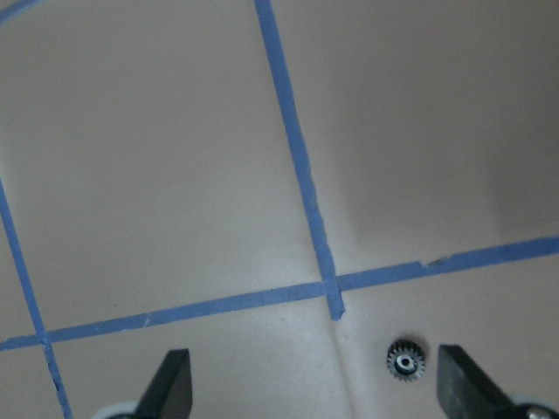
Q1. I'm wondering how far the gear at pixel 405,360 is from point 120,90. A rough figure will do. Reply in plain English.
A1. distance from point 120,90 to the gear at pixel 405,360 is roughly 253 mm

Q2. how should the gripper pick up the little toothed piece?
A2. pinch it gently by its outer edge from opposite sides so it doesn't slip or tip.

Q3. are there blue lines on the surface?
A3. yes, there are several

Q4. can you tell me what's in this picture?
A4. a pale tabletop marked with blue tape-like lines, with a small dark gear near the bottom right and the black tips of a gripper at the lower edge.

